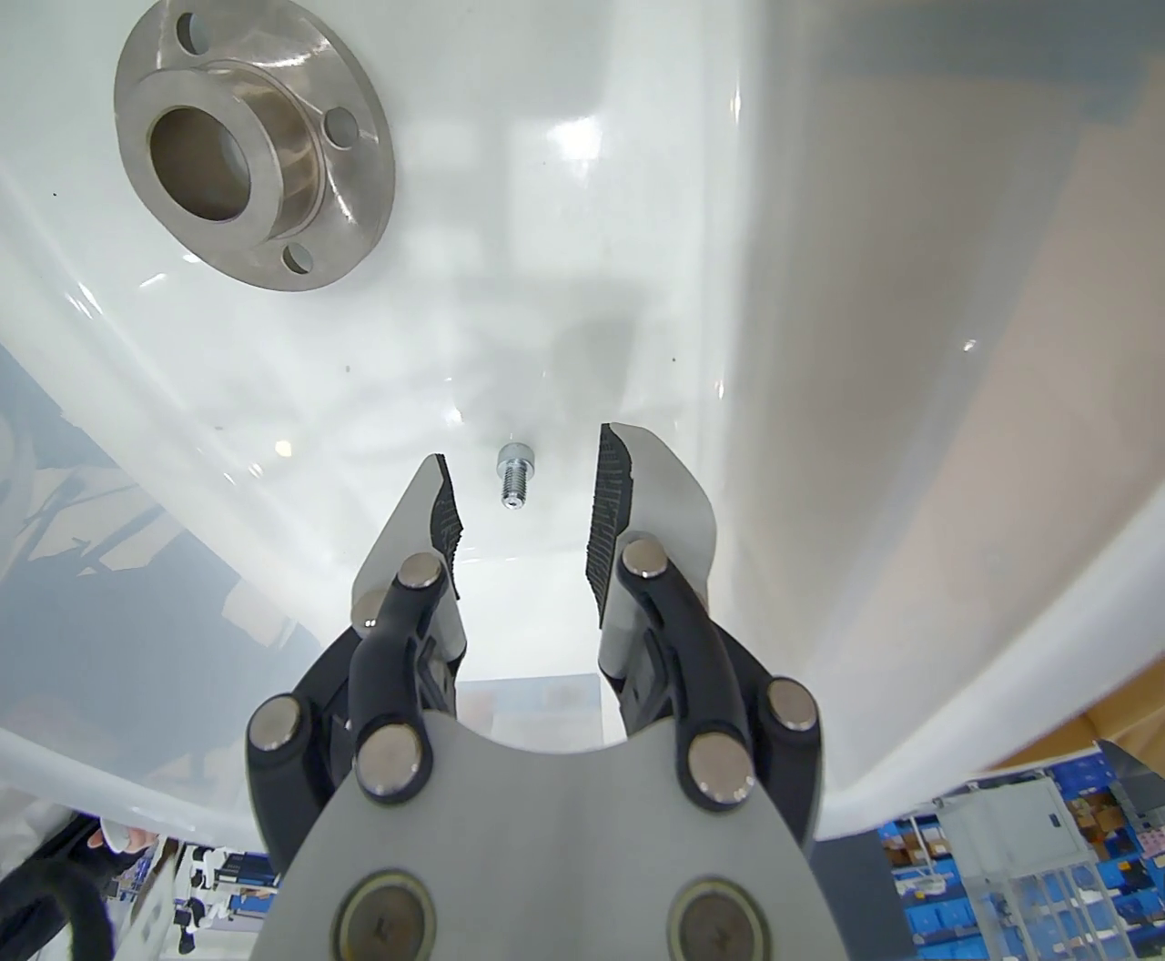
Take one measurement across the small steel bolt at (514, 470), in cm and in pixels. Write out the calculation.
Physical size ≈ 2.3 cm
Opposite edges: (508, 508), (519, 442)
Size in pixels = √((519 - 508)² + (508 - 442)²) = 67 px
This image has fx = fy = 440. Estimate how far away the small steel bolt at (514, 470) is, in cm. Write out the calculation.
Distance = focal length × physical size / size in pixels = 440 × 2.3 / 67 = 15.1 cm
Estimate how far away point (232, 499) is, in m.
0.165
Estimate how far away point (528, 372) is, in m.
0.128
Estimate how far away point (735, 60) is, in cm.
7.7
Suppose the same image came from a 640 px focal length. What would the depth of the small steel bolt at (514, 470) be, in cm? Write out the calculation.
Distance = focal length × physical size / size in pixels = 640 × 2.3 / 67 = 22.0 cm
